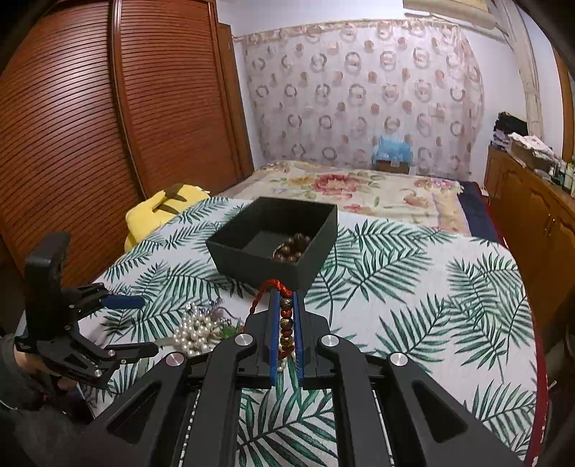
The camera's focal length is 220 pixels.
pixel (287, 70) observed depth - 1689 millimetres
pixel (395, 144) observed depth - 1703 millimetres
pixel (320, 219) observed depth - 312 millimetres
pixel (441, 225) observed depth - 772 millimetres
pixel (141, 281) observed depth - 304 millimetres
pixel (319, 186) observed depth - 1215 millimetres
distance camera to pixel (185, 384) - 60 millimetres
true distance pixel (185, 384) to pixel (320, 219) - 278 millimetres
